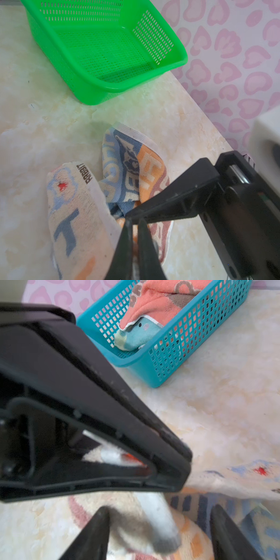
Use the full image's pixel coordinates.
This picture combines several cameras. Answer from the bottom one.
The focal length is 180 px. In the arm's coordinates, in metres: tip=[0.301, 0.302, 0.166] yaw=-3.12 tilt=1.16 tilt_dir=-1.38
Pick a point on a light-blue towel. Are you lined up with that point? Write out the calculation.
Light-blue towel: pixel (141, 331)
Spot straight below the gripper: (155, 515)
Gap right in the image ≈ -0.070 m
Gap up in the image ≈ 0.366 m
Image right, in the arm's axes = (cos(yaw), sin(yaw)) = (cos(-3.12), sin(-3.12)) = (-1.000, -0.022)
Image up, in the arm's axes = (-sin(yaw), cos(yaw)) = (0.022, -1.000)
Move = gap right × image right + gap up × image up = -0.070 × (-1.000, -0.022) + 0.366 × (0.022, -1.000) = (0.078, -0.364) m
Goal = tip + move = (0.301, 0.302) + (0.078, -0.364) = (0.379, -0.062) m
Length of the move = √(0.078² + (-0.364)²) = 0.372 m
Lined up (within 0.02 m)? 0.372 ≥ 0.02, so no
